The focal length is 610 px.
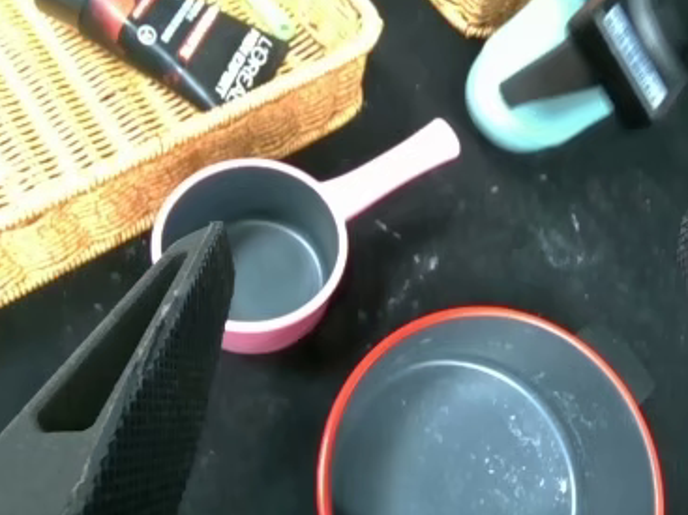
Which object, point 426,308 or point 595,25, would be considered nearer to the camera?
point 595,25

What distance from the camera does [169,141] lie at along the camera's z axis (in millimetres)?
287

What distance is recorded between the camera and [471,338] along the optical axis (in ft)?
0.957

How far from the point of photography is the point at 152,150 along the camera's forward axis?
28.5cm

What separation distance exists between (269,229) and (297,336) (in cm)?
6.8

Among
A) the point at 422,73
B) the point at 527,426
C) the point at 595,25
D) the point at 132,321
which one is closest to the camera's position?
the point at 132,321

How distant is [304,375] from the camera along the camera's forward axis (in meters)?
0.314

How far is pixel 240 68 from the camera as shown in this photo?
364 mm

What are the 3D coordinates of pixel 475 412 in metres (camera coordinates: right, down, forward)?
(0.070, 0.082, 0.315)

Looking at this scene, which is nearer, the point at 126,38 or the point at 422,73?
the point at 126,38

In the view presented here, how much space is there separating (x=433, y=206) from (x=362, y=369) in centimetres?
14.4

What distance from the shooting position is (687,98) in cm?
42.5

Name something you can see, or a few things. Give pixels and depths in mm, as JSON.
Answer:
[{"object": "blue cup", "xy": [492, 83], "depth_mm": 327}]

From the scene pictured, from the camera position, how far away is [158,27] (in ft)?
1.130

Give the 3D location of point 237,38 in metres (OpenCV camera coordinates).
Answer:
(-0.062, -0.130, 0.365)

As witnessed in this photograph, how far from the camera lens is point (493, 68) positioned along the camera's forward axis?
329 millimetres

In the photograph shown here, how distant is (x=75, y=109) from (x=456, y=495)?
0.971ft

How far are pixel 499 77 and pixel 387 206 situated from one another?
0.098 m
